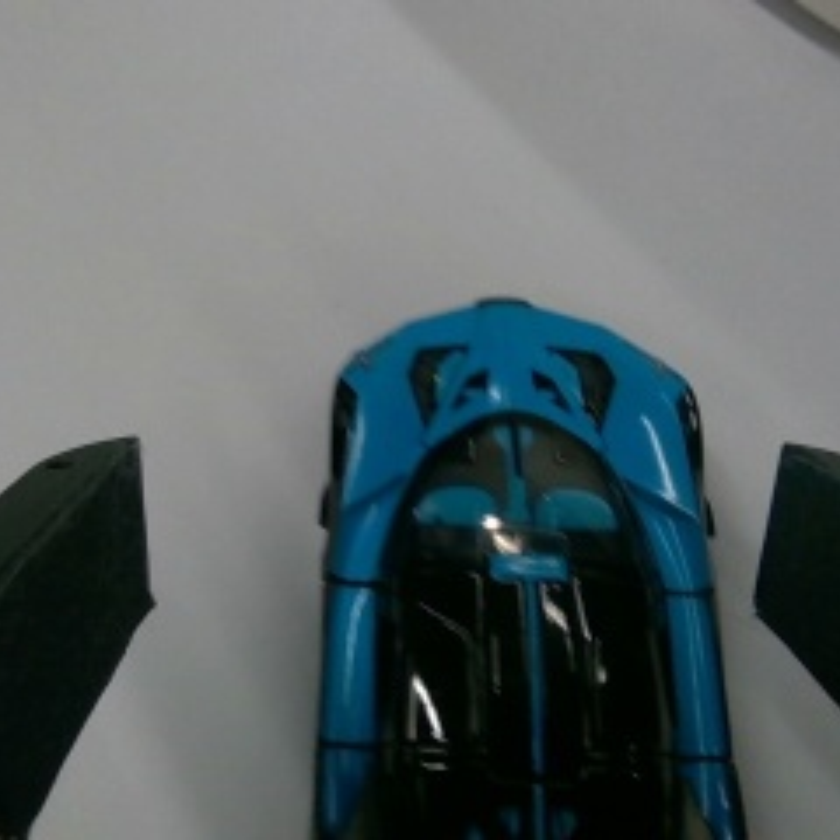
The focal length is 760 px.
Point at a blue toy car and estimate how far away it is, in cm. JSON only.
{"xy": [523, 715], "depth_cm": 11.1}
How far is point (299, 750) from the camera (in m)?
0.135
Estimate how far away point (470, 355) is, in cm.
14.5
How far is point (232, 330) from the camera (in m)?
0.175
